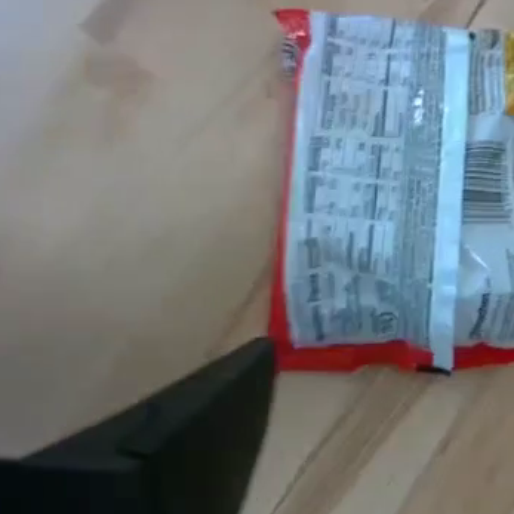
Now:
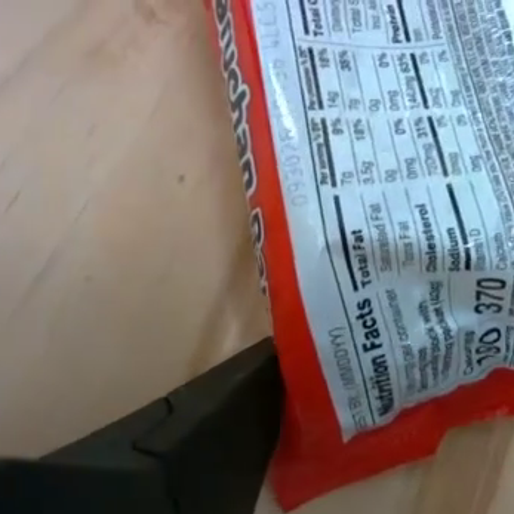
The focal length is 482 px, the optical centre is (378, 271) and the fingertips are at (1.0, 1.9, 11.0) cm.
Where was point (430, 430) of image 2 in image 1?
[351, 360]
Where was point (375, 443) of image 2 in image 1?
[315, 355]
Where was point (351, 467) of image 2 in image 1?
[300, 362]
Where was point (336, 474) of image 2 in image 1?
[291, 363]
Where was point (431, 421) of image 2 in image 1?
[352, 356]
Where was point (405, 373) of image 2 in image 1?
[332, 320]
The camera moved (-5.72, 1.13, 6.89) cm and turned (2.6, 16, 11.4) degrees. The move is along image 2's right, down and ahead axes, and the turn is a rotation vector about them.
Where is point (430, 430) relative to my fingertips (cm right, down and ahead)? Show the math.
Match in image 1: (351, 360)
Lens distortion: small
Without the rotation = (351, 360) rotated by (-2.6, -16, -11.4) degrees = (232, 406)
Parallax in x = 232 - 430 = -198 px
Pixels from centre = 232 - 378 = -146 px
Depth = (focal length * move right - pixels from centre * move ahead) / parallax = (482 * (-5.72) - (-146) * 6.89) / (-198) = (-2757.04 - (-1005.94)) / (-198) = -1751.1 / (-198) = 8.8 cm
Right of the camera = (x - centre x) * depth / focal length = (430 - 378) * 8.8 / 482 = 0.9 cm
Down from the camera = (y - centre y) * depth / focal length = (430 - 271) * 8.8 / 482 = 2.9 cm
Offset = (right, down, depth) - fingertips = (0.9, 2.9, 8.8) - (1.0, 1.9, 11.0) = (-0.1, 1.0, -2.2) cm
If I closed now, would that point be between the fingertips? yes
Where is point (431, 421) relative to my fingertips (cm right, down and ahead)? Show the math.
Match in image 1: (352, 356)
Lens distortion: small
Without the rotation = (352, 356) rotated by (-2.6, -16, -11.4) degrees = (232, 401)
Parallax in x = 232 - 431 = -199 px
Pixels from centre = 232 - 378 = -146 px
Depth = (focal length * move right - pixels from centre * move ahead) / parallax = (482 * (-5.72) - (-146) * 6.89) / (-199) = (-2757.04 - (-1005.94)) / (-199) = -1751.1 / (-199) = 8.8 cm
Right of the camera = (x - centre x) * depth / focal length = (431 - 378) * 8.8 / 482 = 1.0 cm
Down from the camera = (y - centre y) * depth / focal length = (421 - 271) * 8.8 / 482 = 2.7 cm
Offset = (right, down, depth) - fingertips = (1.0, 2.7, 8.8) - (1.0, 1.9, 11.0) = (0.0, 0.8, -2.2) cm
If I closed now, would that point be between the fingertips? yes
